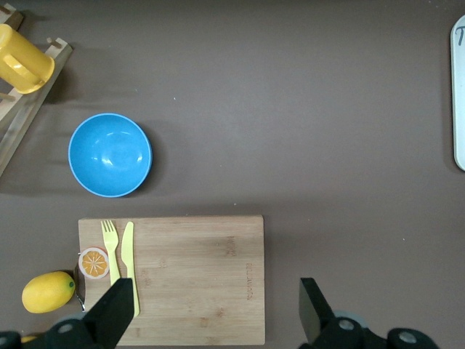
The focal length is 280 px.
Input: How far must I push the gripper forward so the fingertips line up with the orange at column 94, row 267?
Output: It's 0.322 m.
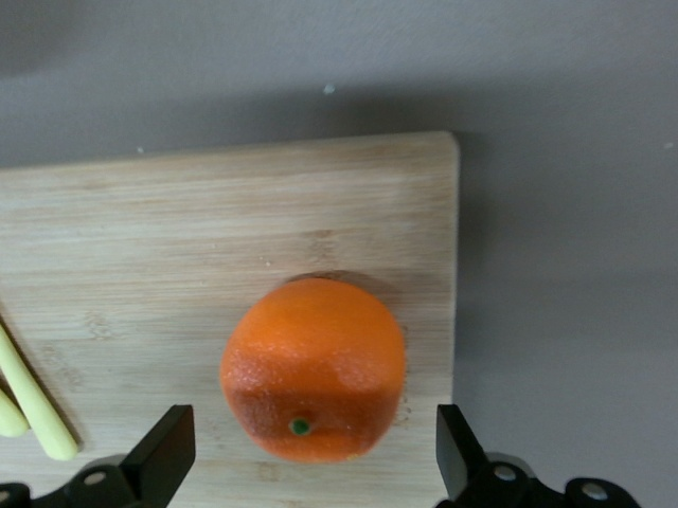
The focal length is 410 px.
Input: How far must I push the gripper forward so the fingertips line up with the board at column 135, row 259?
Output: It's 0.029 m.
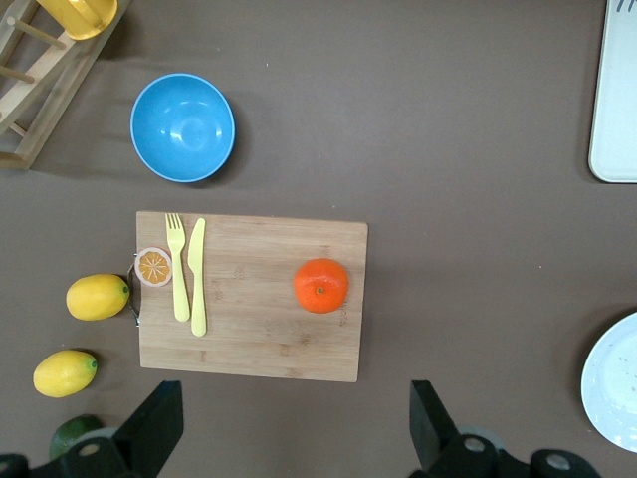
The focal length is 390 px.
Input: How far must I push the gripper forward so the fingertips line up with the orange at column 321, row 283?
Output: It's 0.327 m.
